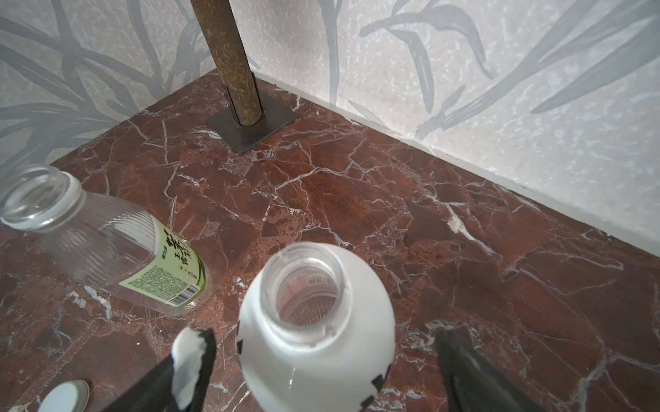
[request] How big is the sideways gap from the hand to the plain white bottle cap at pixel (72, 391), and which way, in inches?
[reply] left 10.4 in
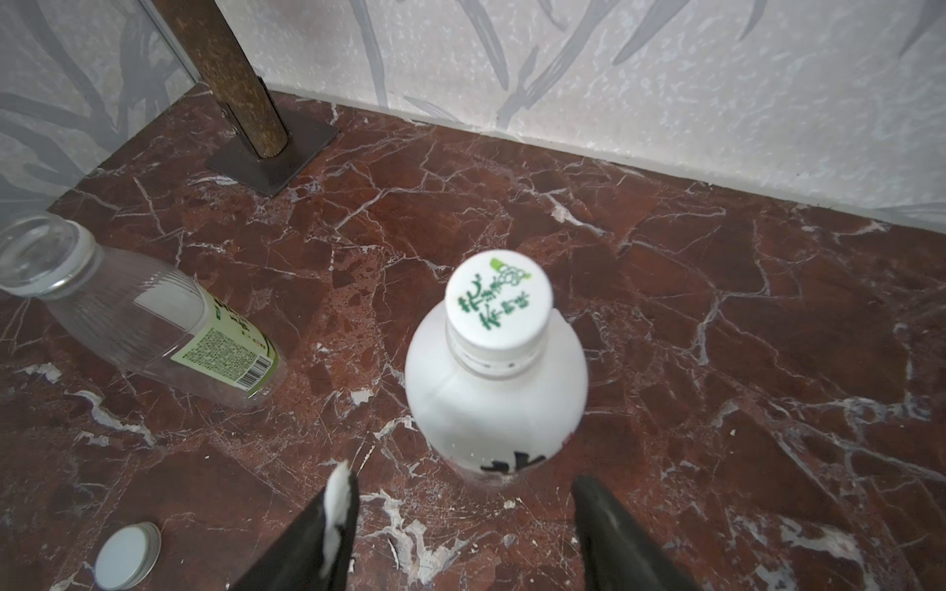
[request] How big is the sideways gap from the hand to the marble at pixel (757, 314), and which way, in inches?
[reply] right 11.3 in
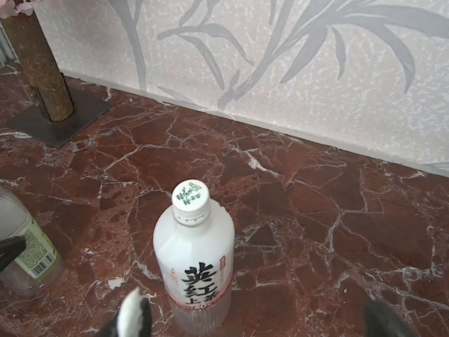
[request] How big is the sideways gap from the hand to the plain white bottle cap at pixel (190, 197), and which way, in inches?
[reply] left 2.1 in
